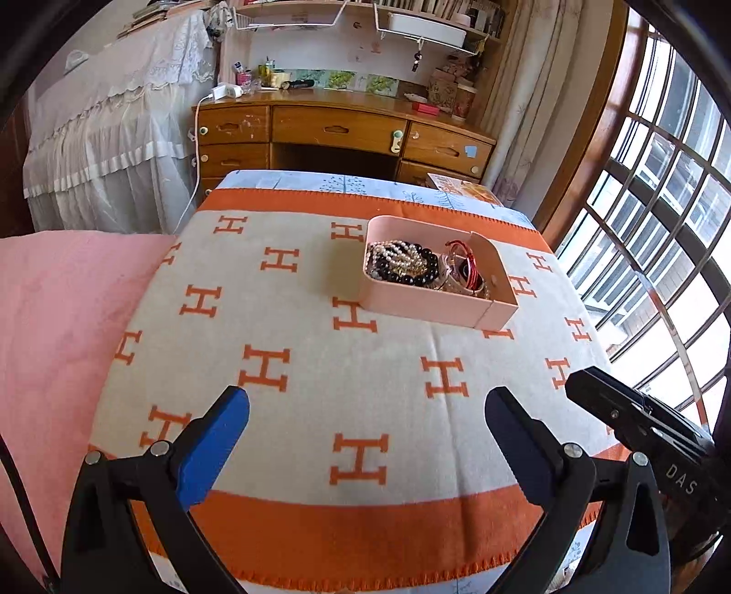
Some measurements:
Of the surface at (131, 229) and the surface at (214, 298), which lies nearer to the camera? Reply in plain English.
It looks like the surface at (214, 298) is nearer.
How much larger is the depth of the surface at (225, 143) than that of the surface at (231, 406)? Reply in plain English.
It's 767 mm farther away.
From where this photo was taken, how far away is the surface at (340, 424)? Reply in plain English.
It's about 222 mm away.
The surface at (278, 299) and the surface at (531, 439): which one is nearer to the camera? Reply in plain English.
The surface at (531, 439) is closer to the camera.
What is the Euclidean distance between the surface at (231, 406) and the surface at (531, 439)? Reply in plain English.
Roughly 106 mm in a straight line.
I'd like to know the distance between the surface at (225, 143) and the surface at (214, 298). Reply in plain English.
I get 940 mm.
